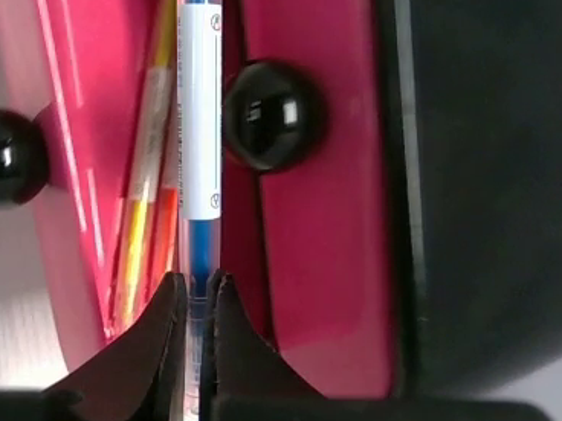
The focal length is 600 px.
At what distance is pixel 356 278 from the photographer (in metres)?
0.16

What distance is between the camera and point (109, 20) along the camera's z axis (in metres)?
0.21

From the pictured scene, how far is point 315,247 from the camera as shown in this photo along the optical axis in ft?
0.56

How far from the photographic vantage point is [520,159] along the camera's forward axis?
17.0cm

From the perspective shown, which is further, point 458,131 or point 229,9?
point 229,9

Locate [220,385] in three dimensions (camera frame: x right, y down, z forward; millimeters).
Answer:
(-8, 23, 79)

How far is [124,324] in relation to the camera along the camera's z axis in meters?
0.22

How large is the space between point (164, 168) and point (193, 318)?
116 mm

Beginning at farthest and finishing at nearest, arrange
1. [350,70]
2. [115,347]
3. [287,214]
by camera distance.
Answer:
[287,214], [350,70], [115,347]

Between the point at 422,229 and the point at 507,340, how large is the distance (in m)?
0.05

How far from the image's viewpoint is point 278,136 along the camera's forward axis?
0.505 feet

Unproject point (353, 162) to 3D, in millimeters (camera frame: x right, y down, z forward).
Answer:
(18, -12, 155)

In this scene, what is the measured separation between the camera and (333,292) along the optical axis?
16.9 centimetres

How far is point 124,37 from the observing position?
0.689 feet

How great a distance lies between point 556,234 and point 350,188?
69 mm

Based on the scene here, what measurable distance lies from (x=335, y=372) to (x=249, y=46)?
0.10 metres

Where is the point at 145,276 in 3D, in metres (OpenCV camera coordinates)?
(-0.051, 0.025, 0.220)

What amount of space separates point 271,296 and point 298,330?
0.02 metres

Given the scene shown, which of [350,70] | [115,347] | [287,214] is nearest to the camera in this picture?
[115,347]

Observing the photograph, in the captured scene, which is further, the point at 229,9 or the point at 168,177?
the point at 168,177

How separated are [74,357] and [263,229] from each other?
0.08m

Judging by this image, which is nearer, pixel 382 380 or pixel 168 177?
pixel 382 380

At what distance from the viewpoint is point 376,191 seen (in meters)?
0.15
